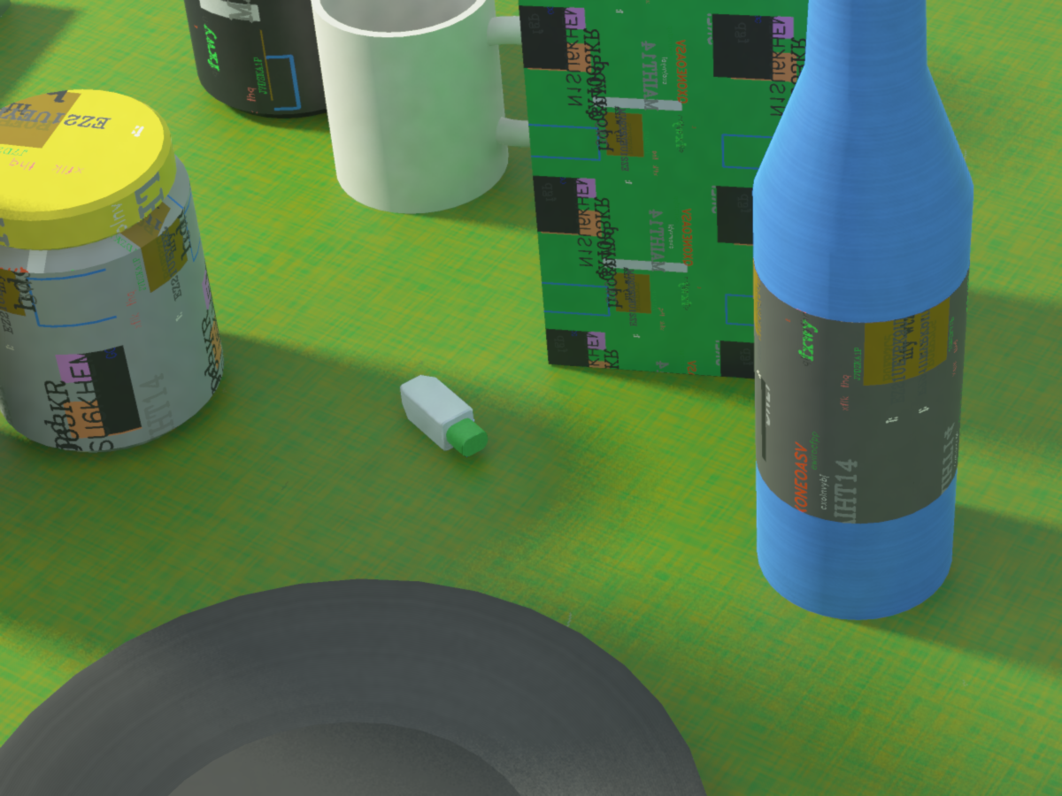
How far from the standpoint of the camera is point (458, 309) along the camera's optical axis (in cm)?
86.5

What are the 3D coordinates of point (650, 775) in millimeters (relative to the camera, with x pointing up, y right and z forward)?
(-104, 33, 676)

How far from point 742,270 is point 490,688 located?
0.562ft

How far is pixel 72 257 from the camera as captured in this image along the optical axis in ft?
2.504

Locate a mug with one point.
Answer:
(416, 99)

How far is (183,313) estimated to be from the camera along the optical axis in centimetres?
79.8

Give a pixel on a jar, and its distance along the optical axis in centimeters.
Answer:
[99, 275], 76.7 centimeters

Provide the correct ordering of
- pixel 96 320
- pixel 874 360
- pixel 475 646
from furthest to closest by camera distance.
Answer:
pixel 96 320 > pixel 475 646 > pixel 874 360

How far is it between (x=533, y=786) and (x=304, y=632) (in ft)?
0.290

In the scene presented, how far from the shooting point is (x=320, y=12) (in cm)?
87.6

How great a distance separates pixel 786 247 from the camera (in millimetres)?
658

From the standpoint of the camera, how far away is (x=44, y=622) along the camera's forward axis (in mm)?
760

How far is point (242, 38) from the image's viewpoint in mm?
937

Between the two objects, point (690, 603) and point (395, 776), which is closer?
point (395, 776)

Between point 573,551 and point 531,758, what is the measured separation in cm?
9.2

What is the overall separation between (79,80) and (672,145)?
32.7 cm

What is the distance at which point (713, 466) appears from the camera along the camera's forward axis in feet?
2.602

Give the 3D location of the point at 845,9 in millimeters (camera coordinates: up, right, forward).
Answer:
(98, 79, 618)

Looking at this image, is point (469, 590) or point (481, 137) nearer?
point (469, 590)
